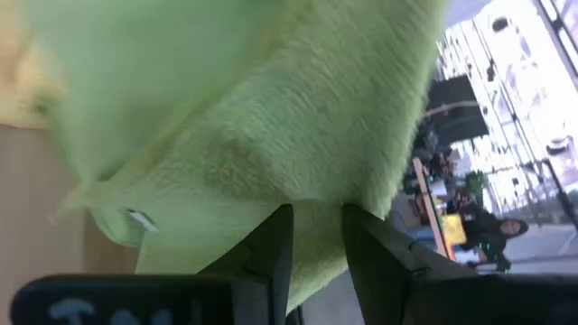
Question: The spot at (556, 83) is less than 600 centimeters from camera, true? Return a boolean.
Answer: true

